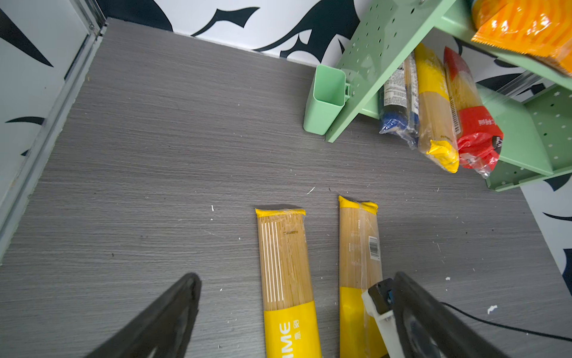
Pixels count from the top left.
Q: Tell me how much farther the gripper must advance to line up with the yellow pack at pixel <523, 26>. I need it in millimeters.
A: 184 millimeters
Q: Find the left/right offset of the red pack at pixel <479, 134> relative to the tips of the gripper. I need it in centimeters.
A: 32.4 centimeters right
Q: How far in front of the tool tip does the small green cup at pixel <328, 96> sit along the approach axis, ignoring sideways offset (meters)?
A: 0.418 meters
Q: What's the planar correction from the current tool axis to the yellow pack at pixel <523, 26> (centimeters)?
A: 24.3 centimeters right, 12.1 centimeters up
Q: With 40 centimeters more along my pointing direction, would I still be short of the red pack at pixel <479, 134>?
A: no
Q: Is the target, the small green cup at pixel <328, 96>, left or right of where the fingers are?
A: right
